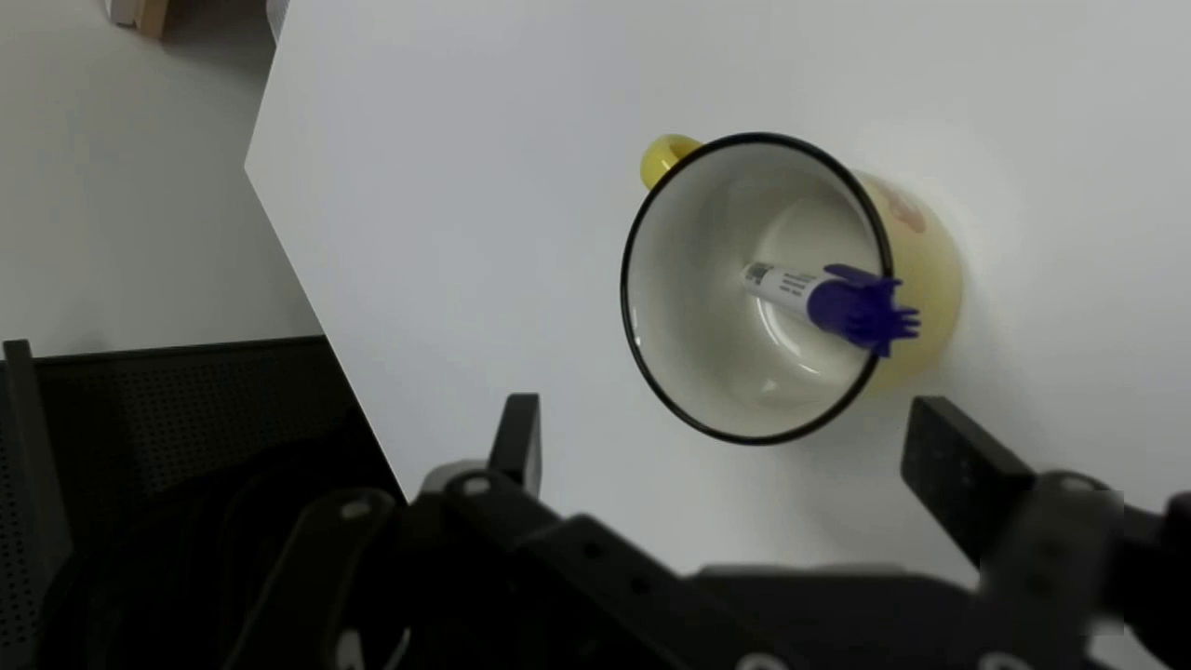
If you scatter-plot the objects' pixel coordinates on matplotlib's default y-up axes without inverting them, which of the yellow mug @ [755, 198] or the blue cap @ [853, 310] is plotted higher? The blue cap.
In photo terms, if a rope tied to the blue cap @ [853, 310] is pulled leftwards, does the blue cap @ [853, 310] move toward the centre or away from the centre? Toward the centre.
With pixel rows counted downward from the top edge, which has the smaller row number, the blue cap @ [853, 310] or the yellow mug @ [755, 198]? The yellow mug.
